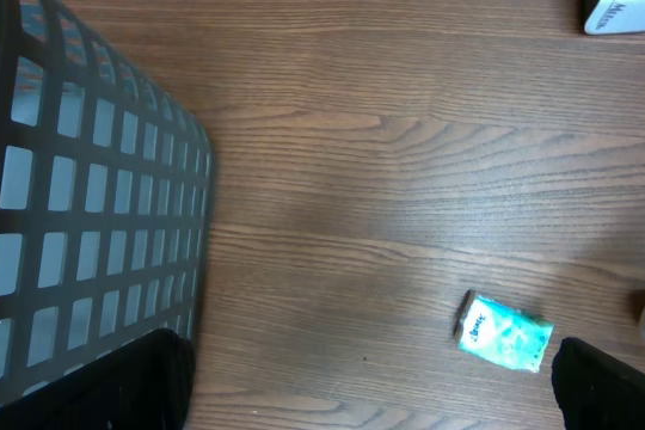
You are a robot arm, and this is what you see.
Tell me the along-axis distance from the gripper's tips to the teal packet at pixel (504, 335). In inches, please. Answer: approximately 7.5 inches
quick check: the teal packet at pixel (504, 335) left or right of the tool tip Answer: right
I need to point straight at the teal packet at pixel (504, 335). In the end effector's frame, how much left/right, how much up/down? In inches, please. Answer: right by 4.7 inches, down by 6.8 inches
